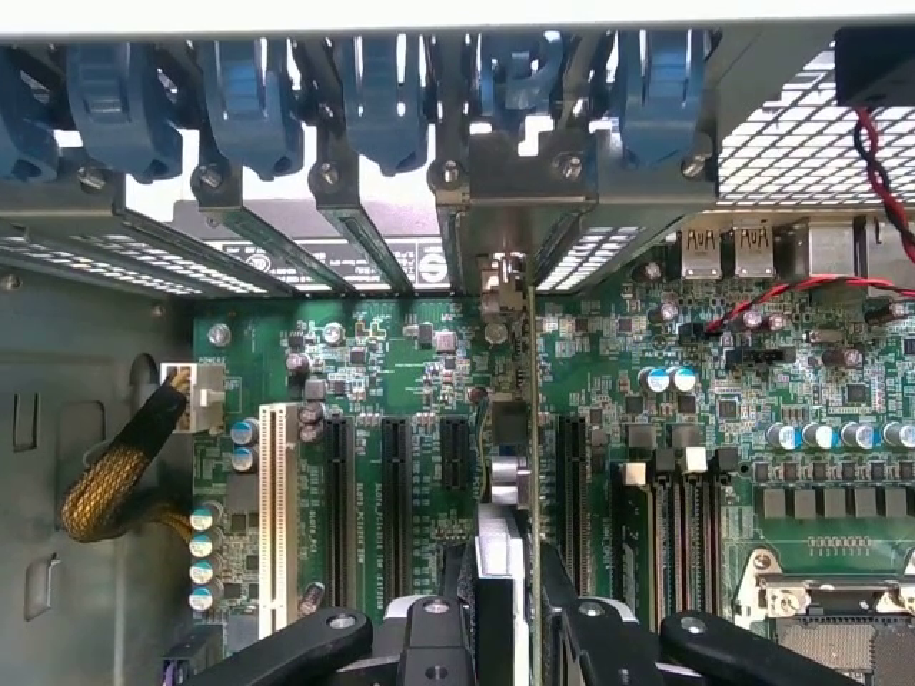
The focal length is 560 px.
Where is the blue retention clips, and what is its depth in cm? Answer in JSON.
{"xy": [388, 93], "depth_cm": 7.9}
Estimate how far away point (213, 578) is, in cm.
19.7
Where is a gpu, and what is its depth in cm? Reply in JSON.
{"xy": [505, 428], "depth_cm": 14.3}
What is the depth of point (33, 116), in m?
0.088
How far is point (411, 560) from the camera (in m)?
0.199
